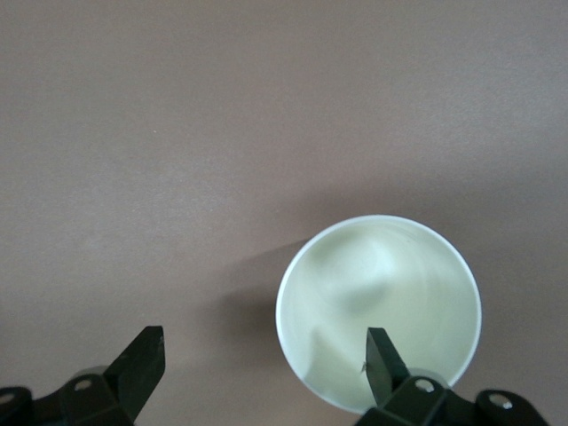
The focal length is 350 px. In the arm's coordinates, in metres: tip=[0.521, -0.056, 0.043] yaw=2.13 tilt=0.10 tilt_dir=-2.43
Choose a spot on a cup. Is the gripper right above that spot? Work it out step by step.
Cup: at (390, 285)
Spot straight below the gripper: (271, 317)
Offset right in the picture ≈ 0.070 m
Offset up in the picture ≈ 0.021 m
Picture right, in the arm's axes = (cos(yaw), sin(yaw)) = (cos(2.13), sin(2.13)) = (-0.531, 0.848)
Picture up, in the arm's axes = (-sin(yaw), cos(yaw)) = (-0.848, -0.531)
Move = offset right * picture right + offset up * picture up = 0.070 * (-0.531, 0.848) + 0.021 * (-0.848, -0.531) = (-0.055, 0.048) m
Goal = tip + move = (0.521, -0.056) + (-0.055, 0.048) = (0.466, -0.008) m
Distance to move = sqrt((-0.055)^2 + 0.048^2) = 0.073 m
Lined up (within 0.02 m)? 0.073 >= 0.02, so no
